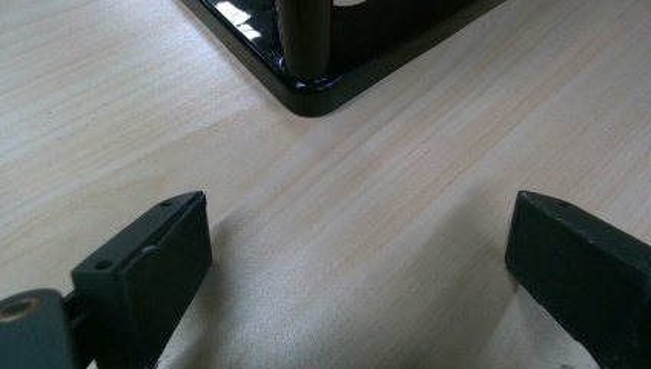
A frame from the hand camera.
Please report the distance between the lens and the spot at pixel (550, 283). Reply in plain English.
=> Roughly 7.4 cm from the viewpoint.
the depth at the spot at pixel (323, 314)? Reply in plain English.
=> It's about 9.2 cm away.
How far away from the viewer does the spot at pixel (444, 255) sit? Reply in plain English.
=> Estimated at 10.0 cm.
